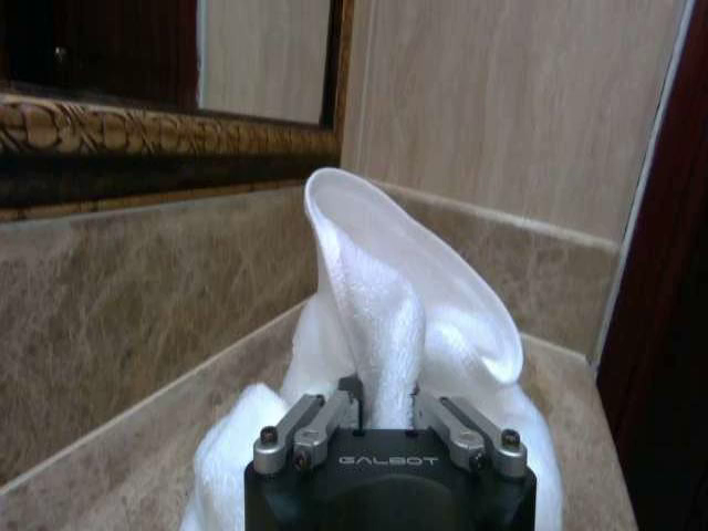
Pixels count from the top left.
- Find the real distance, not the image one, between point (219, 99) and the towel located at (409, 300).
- 20.8 in.
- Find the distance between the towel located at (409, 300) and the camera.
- 7.5 in.
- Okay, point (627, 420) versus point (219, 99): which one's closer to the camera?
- Point (627, 420).
